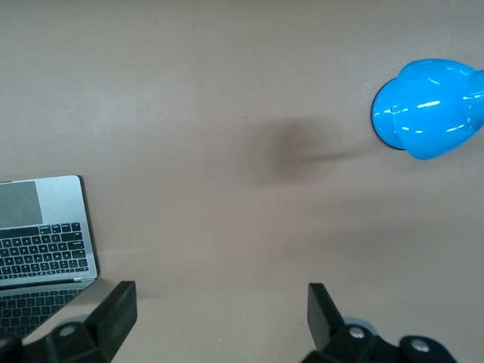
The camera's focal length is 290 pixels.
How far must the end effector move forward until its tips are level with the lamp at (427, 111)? 167mm
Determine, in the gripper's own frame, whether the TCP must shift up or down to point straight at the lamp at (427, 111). up
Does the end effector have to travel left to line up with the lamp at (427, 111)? no
